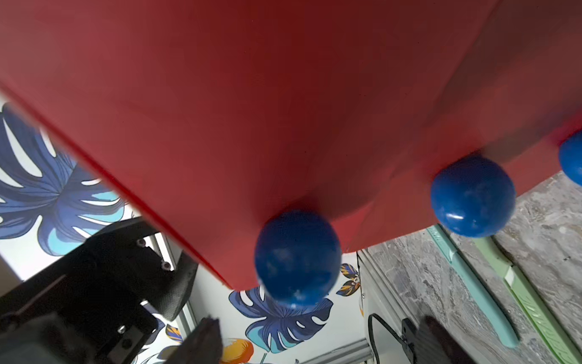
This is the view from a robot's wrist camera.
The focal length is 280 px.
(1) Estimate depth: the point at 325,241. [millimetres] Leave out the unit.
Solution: 91
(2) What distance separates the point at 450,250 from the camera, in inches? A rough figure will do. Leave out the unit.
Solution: 12
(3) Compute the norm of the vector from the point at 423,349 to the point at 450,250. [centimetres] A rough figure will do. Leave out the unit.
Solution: 25
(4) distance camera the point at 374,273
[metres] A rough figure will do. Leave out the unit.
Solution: 0.58
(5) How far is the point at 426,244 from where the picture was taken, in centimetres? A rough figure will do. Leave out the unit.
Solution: 36
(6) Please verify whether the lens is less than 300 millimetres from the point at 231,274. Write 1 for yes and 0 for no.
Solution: 1
